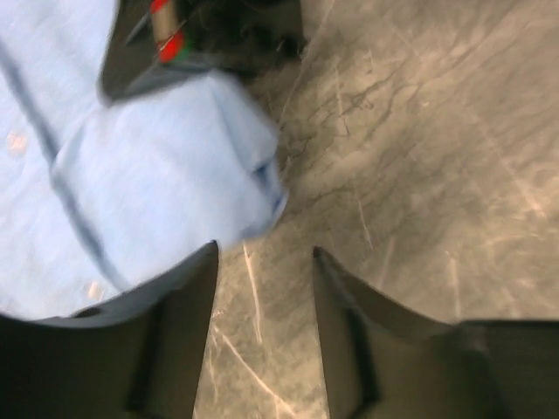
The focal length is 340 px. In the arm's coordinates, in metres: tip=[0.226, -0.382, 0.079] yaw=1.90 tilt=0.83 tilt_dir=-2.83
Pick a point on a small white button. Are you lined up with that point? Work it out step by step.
Small white button: pixel (16, 141)
Going straight down, the gripper lands at: (267, 234)
Error right in the picture ≈ -0.157 m
Error up in the picture ≈ 0.057 m
Picture right, in the arm's axes = (cos(yaw), sin(yaw)) = (cos(1.90), sin(1.90)) = (-0.323, 0.946)
Picture up, in the arm's axes = (-sin(yaw), cos(yaw)) = (-0.946, -0.323)
Move = error right × picture right + error up × picture up = -0.157 × (-0.323, 0.946) + 0.057 × (-0.946, -0.323) = (-0.003, -0.167) m
New position = tip + move = (0.226, -0.382) + (-0.003, -0.167) = (0.223, -0.549) m
Length of the move = √((-0.003)² + (-0.167)²) = 0.167 m
Lined up (within 0.02 m)? 0.167 ≥ 0.02, so no
